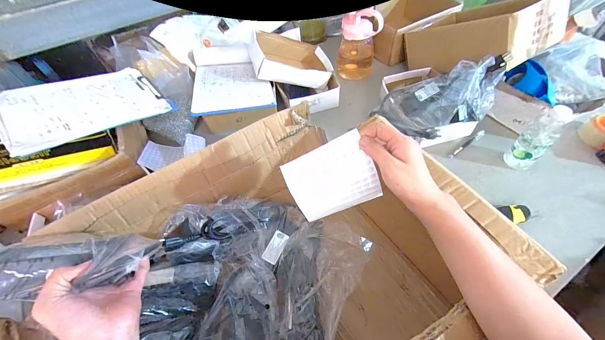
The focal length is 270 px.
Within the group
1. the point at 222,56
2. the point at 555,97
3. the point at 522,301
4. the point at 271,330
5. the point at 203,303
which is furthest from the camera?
the point at 222,56

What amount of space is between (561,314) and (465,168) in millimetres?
433

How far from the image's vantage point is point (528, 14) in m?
0.605

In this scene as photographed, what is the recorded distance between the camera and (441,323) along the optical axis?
0.311 m

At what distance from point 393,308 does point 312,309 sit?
170 mm

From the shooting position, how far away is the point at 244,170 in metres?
0.560

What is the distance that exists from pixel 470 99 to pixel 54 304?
0.759m

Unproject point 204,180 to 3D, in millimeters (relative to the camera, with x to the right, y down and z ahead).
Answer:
(-193, 20, 523)

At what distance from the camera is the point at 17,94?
59.6 cm

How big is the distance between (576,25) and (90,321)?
1.637 metres

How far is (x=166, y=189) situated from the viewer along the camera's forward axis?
1.627 feet

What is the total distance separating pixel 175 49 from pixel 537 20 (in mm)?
961

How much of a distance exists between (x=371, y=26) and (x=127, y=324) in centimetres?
88.4

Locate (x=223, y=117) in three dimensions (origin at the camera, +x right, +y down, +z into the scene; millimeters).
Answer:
(-228, -151, 766)

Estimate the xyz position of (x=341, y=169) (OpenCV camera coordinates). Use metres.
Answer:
(0.057, -0.001, 0.387)

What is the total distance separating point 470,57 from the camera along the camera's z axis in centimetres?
71.6

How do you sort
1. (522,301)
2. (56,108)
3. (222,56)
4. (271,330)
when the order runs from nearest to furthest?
(522,301) < (271,330) < (56,108) < (222,56)

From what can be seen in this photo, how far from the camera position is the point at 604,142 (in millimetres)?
641

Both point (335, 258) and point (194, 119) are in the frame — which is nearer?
point (335, 258)

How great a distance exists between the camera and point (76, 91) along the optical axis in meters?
0.641

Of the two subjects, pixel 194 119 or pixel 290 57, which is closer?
pixel 194 119

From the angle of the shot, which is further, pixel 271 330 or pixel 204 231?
pixel 204 231

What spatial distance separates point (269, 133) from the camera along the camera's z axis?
0.557 metres
